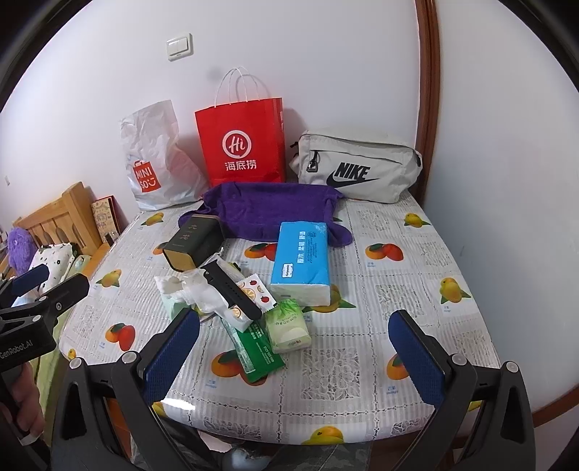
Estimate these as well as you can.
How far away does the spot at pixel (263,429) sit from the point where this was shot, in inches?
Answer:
about 8.0 in
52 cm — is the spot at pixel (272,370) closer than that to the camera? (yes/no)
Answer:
yes
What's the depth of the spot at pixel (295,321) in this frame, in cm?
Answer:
about 29.5 cm
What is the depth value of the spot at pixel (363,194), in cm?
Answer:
about 57.9 cm
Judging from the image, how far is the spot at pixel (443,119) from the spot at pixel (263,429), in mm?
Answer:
about 876 mm
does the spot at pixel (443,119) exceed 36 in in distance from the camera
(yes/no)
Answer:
no
